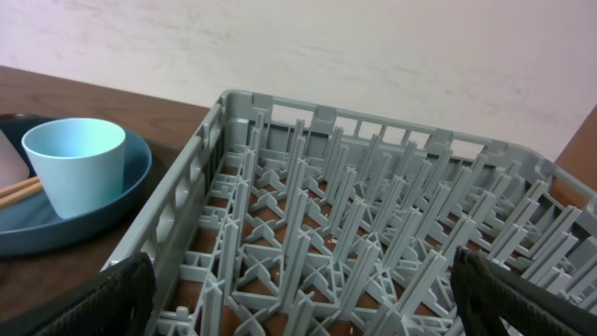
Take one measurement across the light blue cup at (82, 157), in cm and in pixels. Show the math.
True size ≈ 8.9 cm
Endpoints: (64, 120), (105, 203)
Size in pixels = √((105 − 64)² + (203 − 120)²) = 93 px
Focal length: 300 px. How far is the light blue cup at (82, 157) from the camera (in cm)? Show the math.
Distance = focal length × true size / size in pixels = 300 × 8.9 / 93 = 28.7 cm
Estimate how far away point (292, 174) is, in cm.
39.9
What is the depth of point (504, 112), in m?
0.581
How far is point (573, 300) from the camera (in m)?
0.341
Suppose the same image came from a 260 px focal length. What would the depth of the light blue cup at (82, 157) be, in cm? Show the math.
Distance = focal length × true size / size in pixels = 260 × 8.9 / 93 = 24.9 cm
